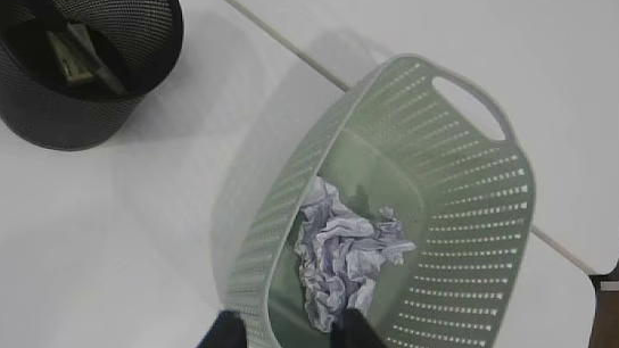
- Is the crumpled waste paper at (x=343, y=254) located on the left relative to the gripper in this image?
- no
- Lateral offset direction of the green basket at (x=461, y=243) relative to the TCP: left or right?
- right
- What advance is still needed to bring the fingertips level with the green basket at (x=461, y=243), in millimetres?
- 262 mm
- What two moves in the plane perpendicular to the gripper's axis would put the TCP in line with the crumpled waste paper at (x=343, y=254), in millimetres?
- 40 mm right, 103 mm down
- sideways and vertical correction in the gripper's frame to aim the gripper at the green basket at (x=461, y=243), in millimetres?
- 133 mm right, 121 mm down
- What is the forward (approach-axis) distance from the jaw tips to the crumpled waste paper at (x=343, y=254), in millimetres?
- 217 mm
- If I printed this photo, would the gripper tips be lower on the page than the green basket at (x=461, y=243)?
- yes
